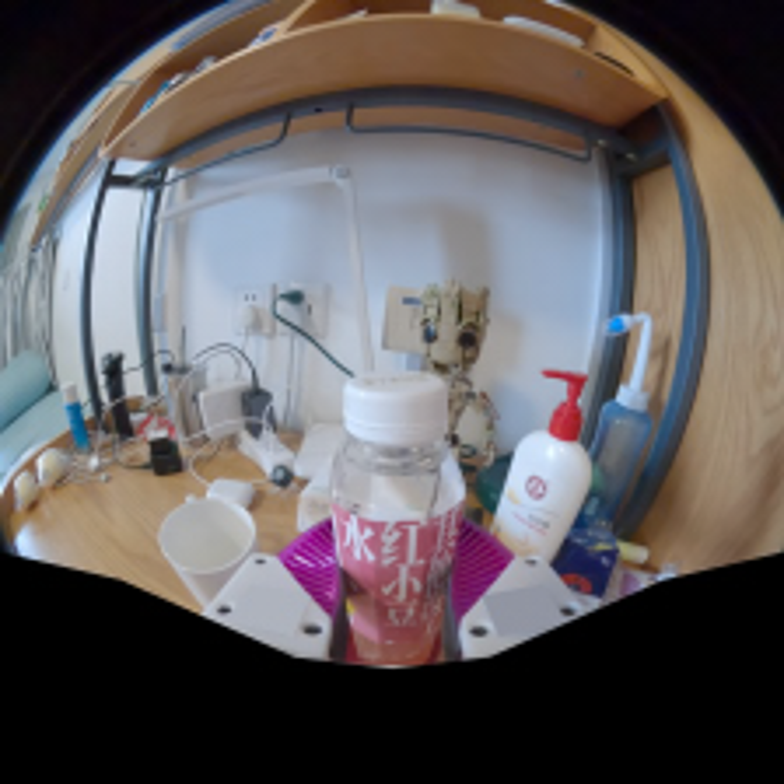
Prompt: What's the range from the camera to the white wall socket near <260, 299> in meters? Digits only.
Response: 0.44

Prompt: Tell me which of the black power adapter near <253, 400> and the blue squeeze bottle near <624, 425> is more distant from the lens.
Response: black power adapter

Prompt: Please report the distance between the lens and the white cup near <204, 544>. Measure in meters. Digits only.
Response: 0.19

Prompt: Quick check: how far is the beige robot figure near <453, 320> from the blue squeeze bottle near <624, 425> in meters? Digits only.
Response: 0.20

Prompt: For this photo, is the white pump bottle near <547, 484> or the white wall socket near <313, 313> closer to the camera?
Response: white pump bottle

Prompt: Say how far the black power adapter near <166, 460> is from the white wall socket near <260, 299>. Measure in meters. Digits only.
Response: 0.29

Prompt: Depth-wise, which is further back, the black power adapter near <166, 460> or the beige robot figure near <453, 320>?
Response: black power adapter

